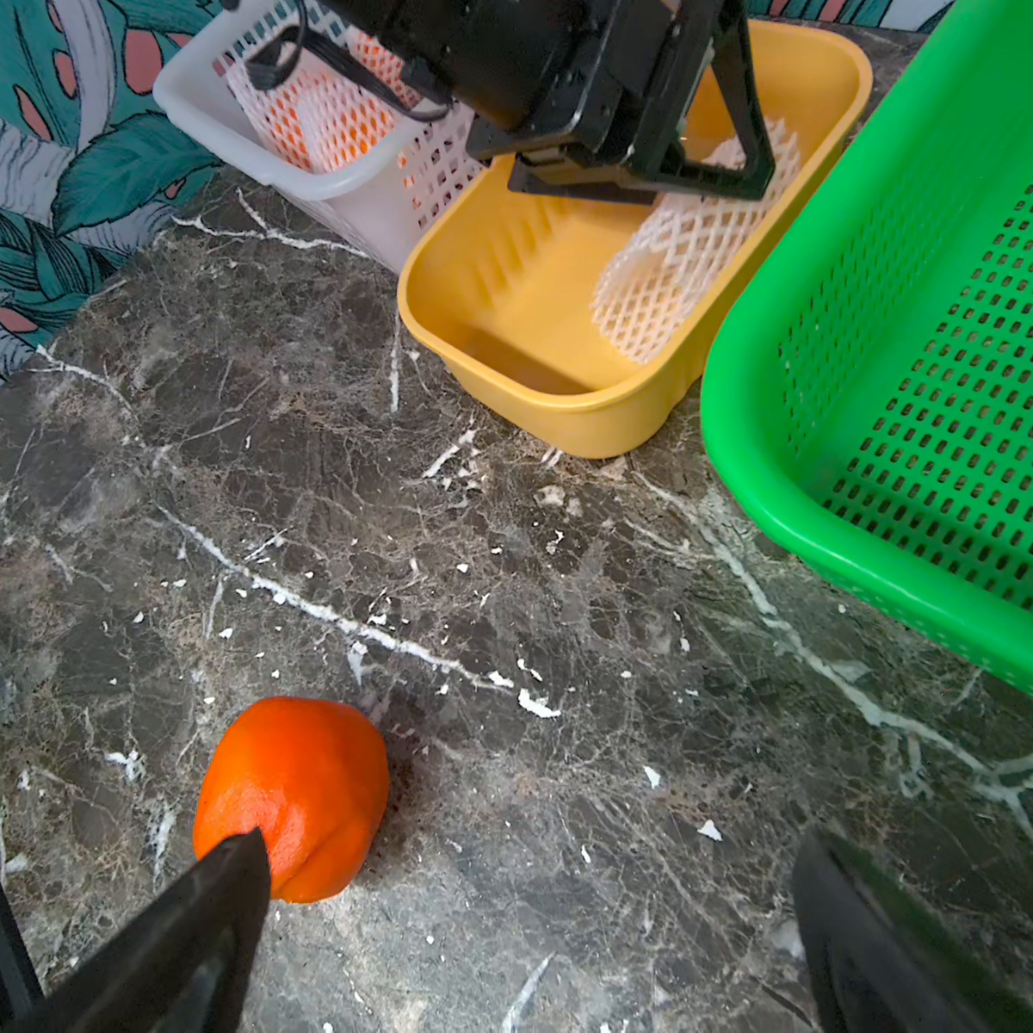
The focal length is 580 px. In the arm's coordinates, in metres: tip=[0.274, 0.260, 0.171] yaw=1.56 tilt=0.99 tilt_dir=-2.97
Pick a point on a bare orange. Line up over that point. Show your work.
Bare orange: at (293, 793)
Going straight down, the gripper lands at: (633, 868)
Offset right in the image ≈ -0.116 m
Offset up in the image ≈ 0.022 m
Image right, in the arm's axes = (cos(yaw), sin(yaw)) = (cos(1.56), sin(1.56)) = (0.011, 1.000)
Image up, in the arm's axes = (-sin(yaw), cos(yaw)) = (-1.000, 0.011)
Move = offset right × image right + offset up × image up = -0.116 × (0.011, 1.000) + 0.022 × (-1.000, 0.011) = (-0.023, -0.116) m
Target = tip + move = (0.274, 0.260) + (-0.023, -0.116) = (0.251, 0.144) m
Length of the move = √((-0.023)² + (-0.116)²) = 0.118 m
Lined up already (within 0.02 m)? 0.118 ≥ 0.02, so no
